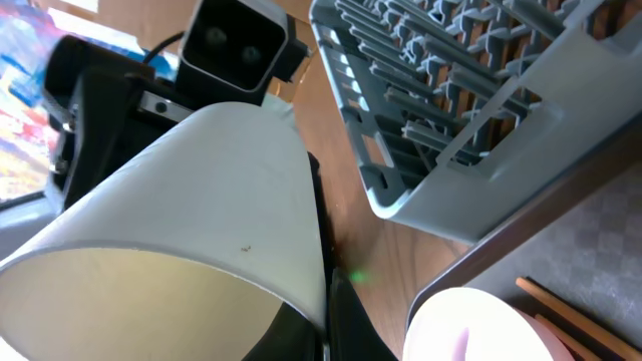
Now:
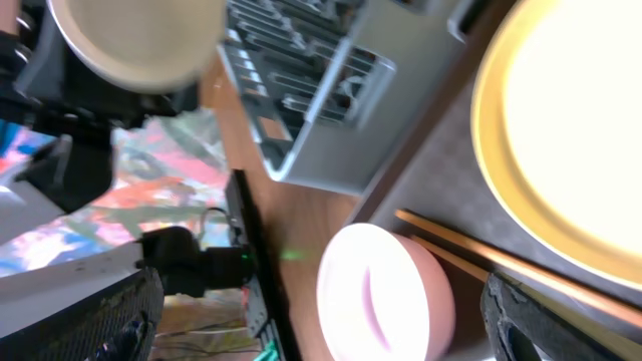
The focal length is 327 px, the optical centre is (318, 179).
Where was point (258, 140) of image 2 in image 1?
[361, 164]
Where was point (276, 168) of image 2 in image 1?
[382, 204]
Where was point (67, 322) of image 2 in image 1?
on the gripper
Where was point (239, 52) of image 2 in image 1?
[340, 56]
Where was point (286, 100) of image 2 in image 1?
[404, 128]
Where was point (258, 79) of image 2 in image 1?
[358, 89]
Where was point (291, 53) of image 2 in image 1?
[401, 66]
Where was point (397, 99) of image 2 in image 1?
[551, 151]
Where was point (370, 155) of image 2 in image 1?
[495, 207]
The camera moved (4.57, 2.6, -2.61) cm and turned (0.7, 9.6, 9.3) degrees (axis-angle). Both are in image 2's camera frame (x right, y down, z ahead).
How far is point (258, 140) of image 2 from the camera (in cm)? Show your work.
In image 1: (361, 164)
Lens distortion: small
With the camera's turn undone = (361, 164) rotated by (-0.7, -9.6, -9.3) degrees = (304, 166)
Shift in x = 304 − 258 = 46 px
Pixels from centre = 304 − 318 = -14 px
Depth = (focal length × move right − pixels from centre × move ahead) ÷ shift = (327 × 4.57 − (-14) × (-2.61)) ÷ 46 = (1494.39 − 36.54) ÷ 46 = 1457.85 ÷ 46 = 31.7 cm
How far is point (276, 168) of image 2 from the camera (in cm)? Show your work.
In image 1: (382, 204)
Lens distortion: small
With the camera's turn undone = (382, 204) rotated by (-0.7, -9.6, -9.3) degrees = (330, 201)
Shift in x = 330 − 276 = 54 px
Pixels from centre = 330 − 318 = 12 px
Depth = (focal length × move right − pixels from centre × move ahead) ÷ shift = (327 × 4.57 − 12 × (-2.61)) ÷ 54 = (1494.39 − (-31.32)) ÷ 54 = 1525.71 ÷ 54 = 28.3 cm
